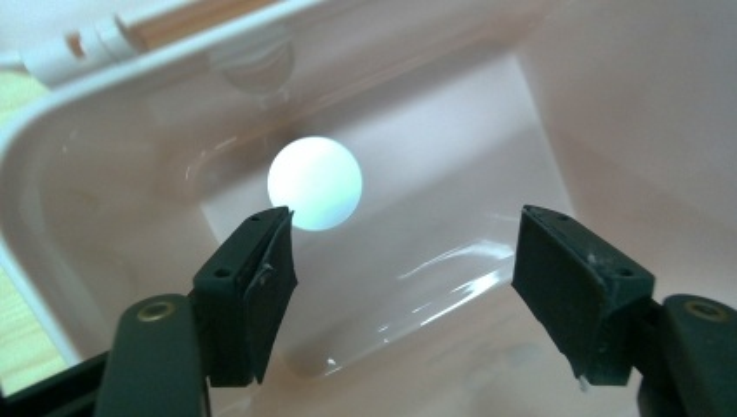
1. camera distance: the box located at column 105, row 113 less than the point at column 318, row 252?
1: No
2: Yes
2
2. Distance from the box located at column 105, row 113 to the point at column 318, row 252?
1: 13.9 cm
2: 8.5 cm
1
3. What's the distance between the point at column 635, row 256 and the point at column 148, row 225?
1: 37.5 cm
2: 23.7 cm
2
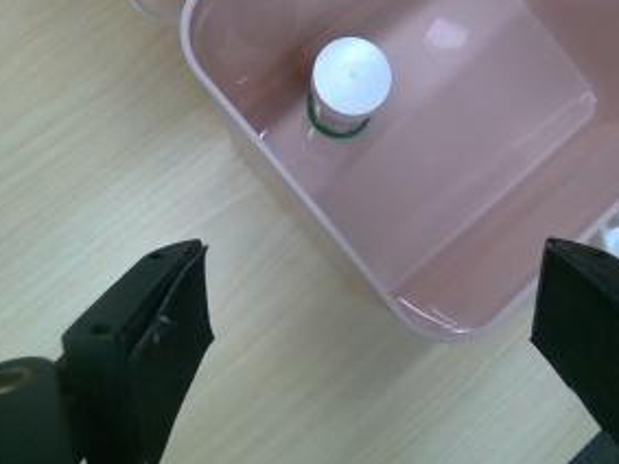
4. camera distance: the point at column 412, row 454 less than the bottle located at column 351, row 88?
1: No
2: Yes
1
5. Distance from the bottle located at column 351, row 88 to the point at column 71, row 219?
1: 17.5 cm
2: 3.9 cm
3: 10.6 cm
4: 6.4 cm
1
6. What's the distance between the point at column 329, row 226 and the point at column 379, row 325?
1: 14.1 cm
2: 8.8 cm
1
